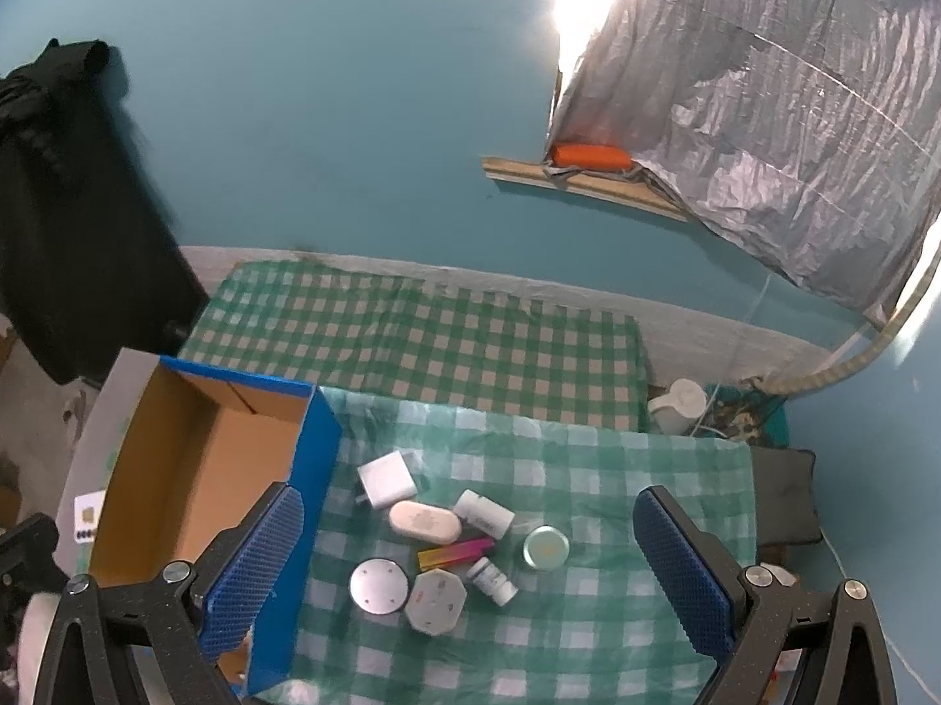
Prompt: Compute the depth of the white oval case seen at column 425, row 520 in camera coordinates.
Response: 0.39 m

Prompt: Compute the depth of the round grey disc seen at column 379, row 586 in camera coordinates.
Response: 0.35 m

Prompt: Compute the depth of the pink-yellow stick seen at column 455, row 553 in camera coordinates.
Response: 0.38 m

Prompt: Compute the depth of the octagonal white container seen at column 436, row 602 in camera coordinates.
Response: 0.35 m

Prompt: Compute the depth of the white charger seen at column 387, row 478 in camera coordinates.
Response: 0.41 m

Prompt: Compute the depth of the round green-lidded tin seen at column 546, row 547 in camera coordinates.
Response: 0.34 m

